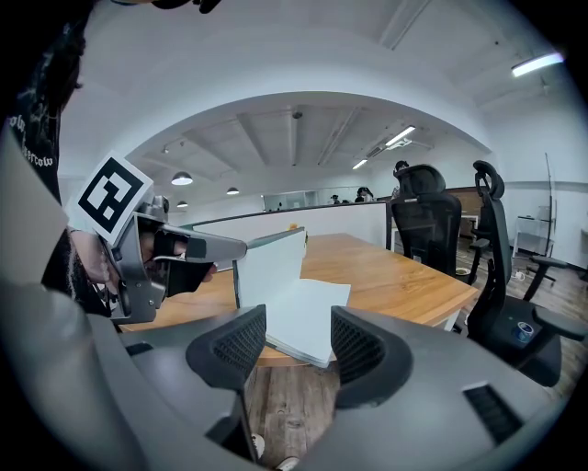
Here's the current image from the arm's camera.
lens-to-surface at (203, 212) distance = 5558 millimetres
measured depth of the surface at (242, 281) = 173 millimetres
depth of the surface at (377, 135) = 3620 millimetres
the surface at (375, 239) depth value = 1191 millimetres
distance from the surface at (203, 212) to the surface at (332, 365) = 7037 millimetres
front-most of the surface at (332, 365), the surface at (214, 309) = the surface at (332, 365)
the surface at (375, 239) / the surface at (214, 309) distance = 1309 millimetres
